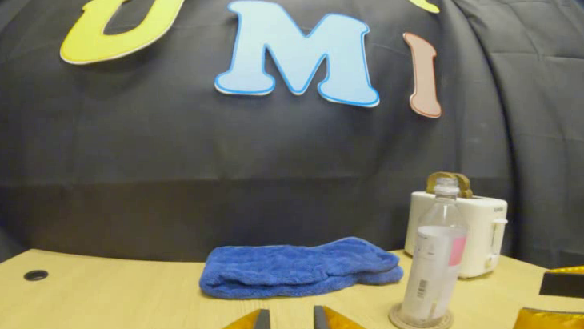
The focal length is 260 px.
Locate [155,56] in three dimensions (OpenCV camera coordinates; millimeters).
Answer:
(-298, -289, 469)

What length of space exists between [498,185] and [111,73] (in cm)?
108.7

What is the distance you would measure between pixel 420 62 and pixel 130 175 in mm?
809

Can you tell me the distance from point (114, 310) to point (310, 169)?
458 mm

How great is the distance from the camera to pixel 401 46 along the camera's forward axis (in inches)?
24.42

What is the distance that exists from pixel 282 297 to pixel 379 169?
38.4 cm

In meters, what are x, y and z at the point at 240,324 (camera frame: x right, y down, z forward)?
(-0.027, 0.092, 0.105)

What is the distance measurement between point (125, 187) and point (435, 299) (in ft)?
1.846

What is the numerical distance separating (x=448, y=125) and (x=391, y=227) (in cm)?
37.7

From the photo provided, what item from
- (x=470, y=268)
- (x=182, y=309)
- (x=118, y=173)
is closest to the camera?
(x=182, y=309)

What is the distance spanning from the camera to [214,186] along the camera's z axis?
480mm

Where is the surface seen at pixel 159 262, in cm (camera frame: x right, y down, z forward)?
(-27.5, 21.8, 43.6)

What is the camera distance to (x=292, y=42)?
21.40 inches

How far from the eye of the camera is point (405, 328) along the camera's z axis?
0.223 metres

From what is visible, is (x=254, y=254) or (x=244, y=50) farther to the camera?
(x=244, y=50)

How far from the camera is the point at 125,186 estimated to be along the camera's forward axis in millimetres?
434

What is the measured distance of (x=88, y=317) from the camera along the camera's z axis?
19.1cm

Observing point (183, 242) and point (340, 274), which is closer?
point (340, 274)

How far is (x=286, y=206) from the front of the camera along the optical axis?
0.511 m

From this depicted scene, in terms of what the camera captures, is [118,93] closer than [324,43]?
Yes

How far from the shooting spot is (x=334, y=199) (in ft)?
1.761

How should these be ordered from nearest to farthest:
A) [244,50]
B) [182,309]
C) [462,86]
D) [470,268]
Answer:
1. [182,309]
2. [470,268]
3. [244,50]
4. [462,86]

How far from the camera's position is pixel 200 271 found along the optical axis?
0.416 metres
